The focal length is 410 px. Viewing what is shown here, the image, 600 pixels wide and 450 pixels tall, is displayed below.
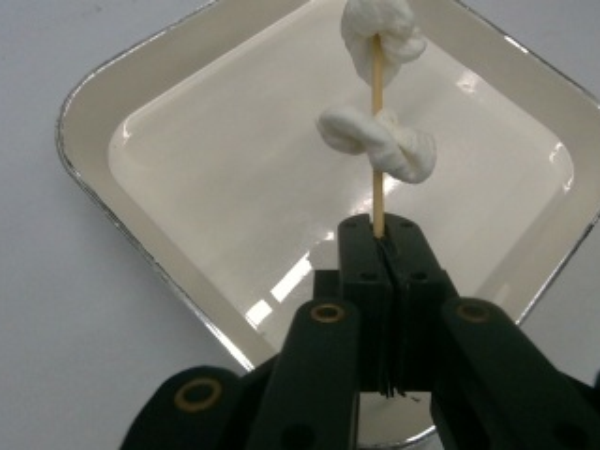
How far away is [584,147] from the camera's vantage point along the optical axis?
0.476 ft

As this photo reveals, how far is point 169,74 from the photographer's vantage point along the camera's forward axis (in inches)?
6.04

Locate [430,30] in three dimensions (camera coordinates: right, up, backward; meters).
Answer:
(0.056, 0.083, -0.169)

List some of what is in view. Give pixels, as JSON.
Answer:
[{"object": "thin wooden skewer", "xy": [377, 199]}]

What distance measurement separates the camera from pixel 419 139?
0.320ft

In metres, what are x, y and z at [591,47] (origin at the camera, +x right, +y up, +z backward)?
(0.135, 0.082, -0.178)

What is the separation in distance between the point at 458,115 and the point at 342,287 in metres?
0.108

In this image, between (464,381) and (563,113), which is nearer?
(464,381)

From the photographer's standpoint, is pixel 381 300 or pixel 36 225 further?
pixel 36 225

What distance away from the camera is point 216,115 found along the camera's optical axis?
15.3cm

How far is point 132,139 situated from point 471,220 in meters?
0.123

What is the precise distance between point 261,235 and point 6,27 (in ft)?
0.445

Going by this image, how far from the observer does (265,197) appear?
14.0cm

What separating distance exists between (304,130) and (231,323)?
0.246ft

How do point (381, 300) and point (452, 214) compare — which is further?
point (452, 214)

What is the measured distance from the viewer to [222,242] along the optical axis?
0.439ft

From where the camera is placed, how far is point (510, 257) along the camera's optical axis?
134mm

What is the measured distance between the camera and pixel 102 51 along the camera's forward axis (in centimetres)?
16.6
